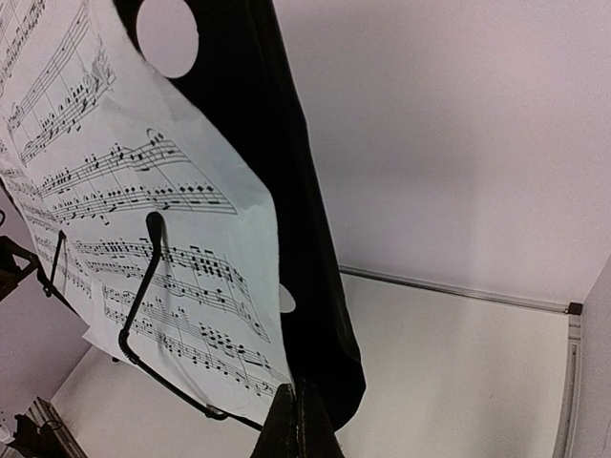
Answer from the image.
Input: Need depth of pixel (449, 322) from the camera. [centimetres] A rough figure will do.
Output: 58 centimetres.
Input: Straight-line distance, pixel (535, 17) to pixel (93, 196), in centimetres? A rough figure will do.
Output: The distance is about 47 centimetres.
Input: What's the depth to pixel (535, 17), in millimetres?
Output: 266 millimetres.
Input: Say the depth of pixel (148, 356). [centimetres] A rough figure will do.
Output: Depth: 17 centimetres.
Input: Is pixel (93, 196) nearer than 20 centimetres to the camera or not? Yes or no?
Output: yes
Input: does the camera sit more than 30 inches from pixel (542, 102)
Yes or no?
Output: no
